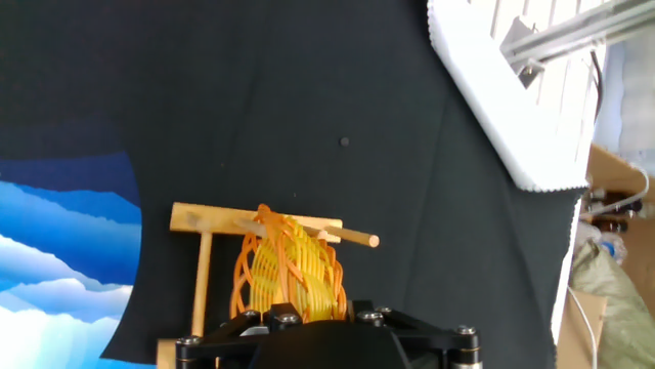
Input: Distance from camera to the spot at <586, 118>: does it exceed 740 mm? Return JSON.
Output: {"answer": false}
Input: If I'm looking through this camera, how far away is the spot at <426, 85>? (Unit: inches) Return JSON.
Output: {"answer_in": 19.8}
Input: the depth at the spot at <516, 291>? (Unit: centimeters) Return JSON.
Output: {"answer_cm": 54.4}
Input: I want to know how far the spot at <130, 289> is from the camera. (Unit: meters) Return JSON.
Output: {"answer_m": 0.393}
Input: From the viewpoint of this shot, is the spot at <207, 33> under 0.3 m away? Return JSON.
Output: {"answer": false}
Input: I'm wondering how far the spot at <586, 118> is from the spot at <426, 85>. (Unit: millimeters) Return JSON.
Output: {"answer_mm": 242}
